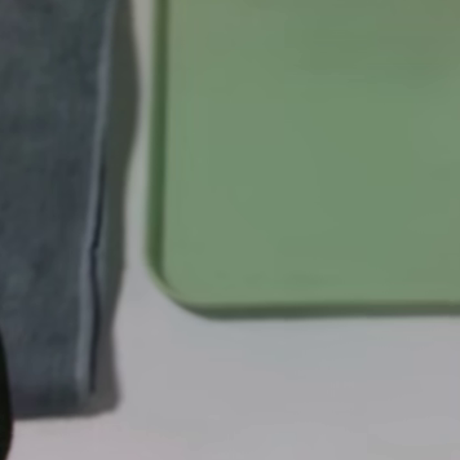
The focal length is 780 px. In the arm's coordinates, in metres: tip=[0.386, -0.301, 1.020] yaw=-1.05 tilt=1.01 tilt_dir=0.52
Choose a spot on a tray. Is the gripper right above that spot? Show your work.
Tray: pixel (362, 300)
Going straight down, the gripper lands: below the picture
Error right in the picture ≈ 0.048 m
Error up in the picture ≈ 0.142 m
Picture right, in the arm's axes = (cos(yaw), sin(yaw)) = (cos(-1.05), sin(-1.05)) = (0.498, -0.867)
Picture up, in the arm's axes = (-sin(yaw), cos(yaw)) = (0.867, 0.498)
Move = error right · picture right + error up · picture up = 0.048 · (0.498, -0.867) + 0.142 · (0.867, 0.498) = (0.147, 0.029) m
Goal = tip + move = (0.386, -0.301) + (0.147, 0.029) = (0.533, -0.272) m
Distance to move = √(0.147² + 0.029²) = 0.150 m
Lined up (within 0.02 m)? 0.150 ≥ 0.02, so no
